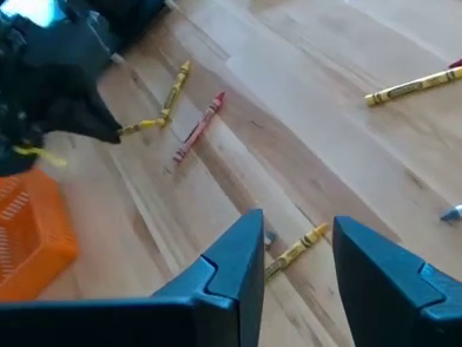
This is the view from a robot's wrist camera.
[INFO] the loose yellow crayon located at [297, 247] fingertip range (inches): 8
